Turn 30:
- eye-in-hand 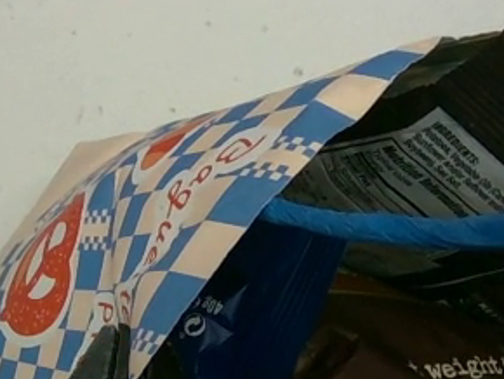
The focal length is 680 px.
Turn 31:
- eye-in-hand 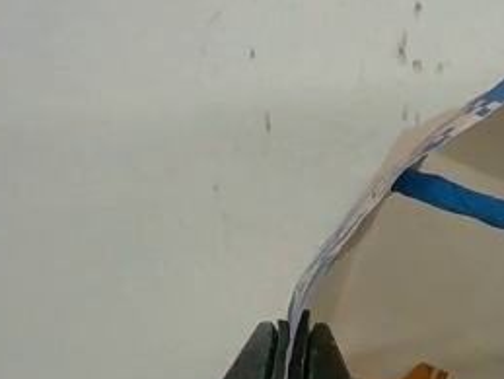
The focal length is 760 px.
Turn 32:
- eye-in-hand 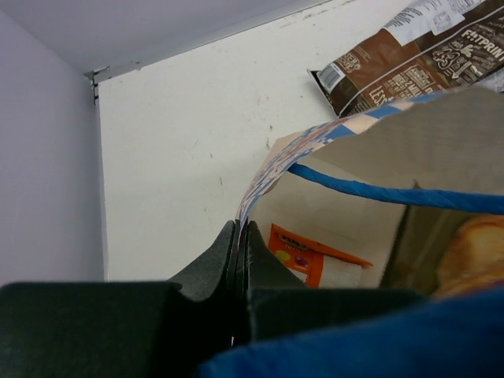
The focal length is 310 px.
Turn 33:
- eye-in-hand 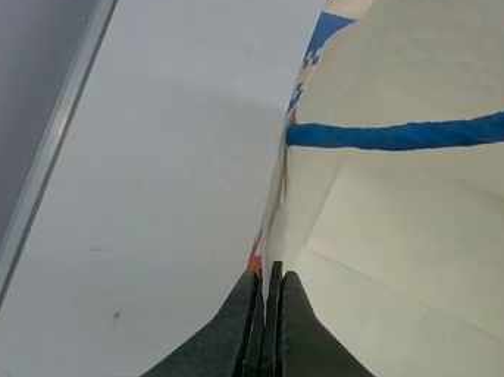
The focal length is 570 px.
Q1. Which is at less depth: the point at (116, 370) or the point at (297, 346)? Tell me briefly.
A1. The point at (297, 346), it seems.

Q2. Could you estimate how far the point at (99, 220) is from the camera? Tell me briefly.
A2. About 41.5 centimeters.

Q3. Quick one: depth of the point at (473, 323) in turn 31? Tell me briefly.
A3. 40.2 centimeters, roughly.

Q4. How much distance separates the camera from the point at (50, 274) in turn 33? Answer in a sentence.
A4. The point at (50, 274) in turn 33 sits about 41.3 centimeters away.

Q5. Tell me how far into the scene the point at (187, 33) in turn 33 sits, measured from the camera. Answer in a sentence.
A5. I'd say 42.9 centimeters.

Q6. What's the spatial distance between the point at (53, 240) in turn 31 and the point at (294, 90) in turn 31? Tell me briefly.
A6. roughly 17.8 centimeters

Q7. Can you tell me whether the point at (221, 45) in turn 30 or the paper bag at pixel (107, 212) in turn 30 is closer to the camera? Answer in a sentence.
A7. The closer one is the paper bag at pixel (107, 212) in turn 30.

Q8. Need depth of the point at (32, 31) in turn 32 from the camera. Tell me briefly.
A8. Somewhere near 50.8 centimeters.

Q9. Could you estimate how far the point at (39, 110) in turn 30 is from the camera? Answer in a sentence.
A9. The camera is 50.6 centimeters from the point at (39, 110) in turn 30.

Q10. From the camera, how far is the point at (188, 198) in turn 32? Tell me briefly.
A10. Roughly 49.5 centimeters from the viewpoint.

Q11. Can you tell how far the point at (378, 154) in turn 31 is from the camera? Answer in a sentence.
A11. It's about 45.1 centimeters away.

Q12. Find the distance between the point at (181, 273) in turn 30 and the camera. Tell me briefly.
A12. Approximately 12.3 centimeters.

